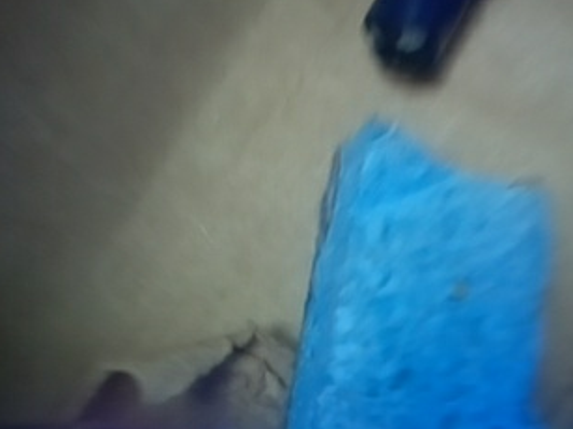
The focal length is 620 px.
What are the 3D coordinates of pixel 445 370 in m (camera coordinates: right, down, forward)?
(0.017, 0.017, 0.067)

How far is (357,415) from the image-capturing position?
0.066m

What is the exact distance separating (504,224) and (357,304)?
0.069ft

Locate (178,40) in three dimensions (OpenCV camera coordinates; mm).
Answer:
(-16, -27, 97)

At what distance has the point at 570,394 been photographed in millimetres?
83

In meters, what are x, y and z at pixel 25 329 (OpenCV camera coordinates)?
(-0.039, 0.017, 0.096)

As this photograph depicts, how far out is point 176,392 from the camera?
92 millimetres

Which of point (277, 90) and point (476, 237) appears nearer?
point (476, 237)

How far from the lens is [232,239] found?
9.5 centimetres

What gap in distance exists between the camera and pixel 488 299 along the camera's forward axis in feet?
0.230

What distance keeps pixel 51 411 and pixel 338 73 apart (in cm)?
6.8

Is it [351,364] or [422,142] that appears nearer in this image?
[351,364]

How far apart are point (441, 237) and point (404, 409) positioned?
0.83 inches

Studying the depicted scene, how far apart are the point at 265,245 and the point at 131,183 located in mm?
23

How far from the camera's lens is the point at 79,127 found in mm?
95

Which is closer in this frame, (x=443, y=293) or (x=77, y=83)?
(x=443, y=293)

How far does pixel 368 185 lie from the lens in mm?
78

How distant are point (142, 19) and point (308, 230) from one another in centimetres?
4.0

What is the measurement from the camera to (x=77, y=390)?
0.315 ft

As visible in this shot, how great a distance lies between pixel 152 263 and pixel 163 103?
0.080ft

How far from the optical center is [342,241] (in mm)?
76
